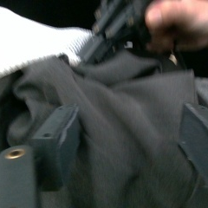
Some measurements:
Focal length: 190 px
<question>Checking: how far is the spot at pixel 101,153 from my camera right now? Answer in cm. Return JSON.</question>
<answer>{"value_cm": 12.1}</answer>
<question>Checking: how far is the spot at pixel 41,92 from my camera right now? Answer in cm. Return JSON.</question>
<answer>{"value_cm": 15.3}</answer>
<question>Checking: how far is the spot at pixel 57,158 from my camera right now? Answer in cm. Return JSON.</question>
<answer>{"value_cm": 7.4}</answer>
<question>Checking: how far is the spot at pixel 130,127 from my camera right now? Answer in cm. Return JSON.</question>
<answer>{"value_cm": 13.8}</answer>
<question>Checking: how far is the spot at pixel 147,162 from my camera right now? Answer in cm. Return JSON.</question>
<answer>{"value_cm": 13.0}</answer>
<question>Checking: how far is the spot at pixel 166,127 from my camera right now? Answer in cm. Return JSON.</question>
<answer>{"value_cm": 14.1}</answer>
